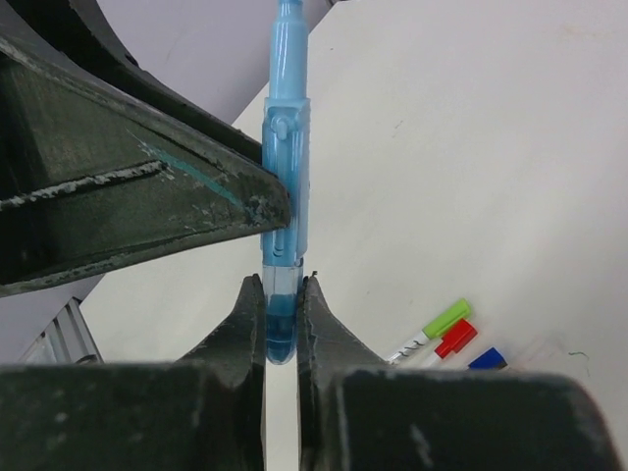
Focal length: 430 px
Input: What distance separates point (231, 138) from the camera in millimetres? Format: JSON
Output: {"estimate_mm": 139}
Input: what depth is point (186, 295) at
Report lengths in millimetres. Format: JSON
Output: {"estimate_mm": 533}
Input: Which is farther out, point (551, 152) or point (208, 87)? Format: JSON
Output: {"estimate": "point (208, 87)"}
